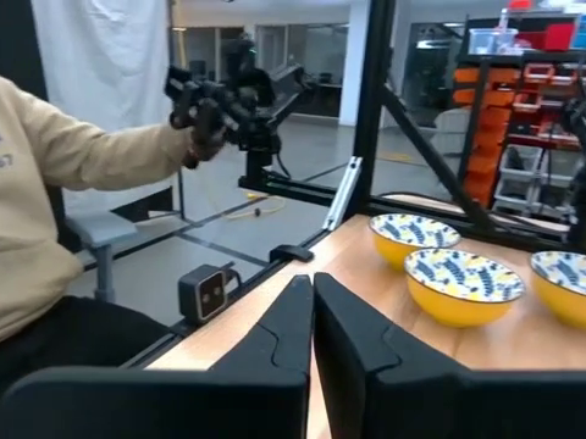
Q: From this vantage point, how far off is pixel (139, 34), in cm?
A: 246.7 cm
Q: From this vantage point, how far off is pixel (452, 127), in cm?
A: 289.1 cm
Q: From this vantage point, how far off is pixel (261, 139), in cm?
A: 84.0 cm
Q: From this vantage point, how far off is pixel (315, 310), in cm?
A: 8.8 cm
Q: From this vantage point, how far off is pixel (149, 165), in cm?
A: 69.7 cm
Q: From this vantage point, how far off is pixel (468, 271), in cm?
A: 49.4 cm
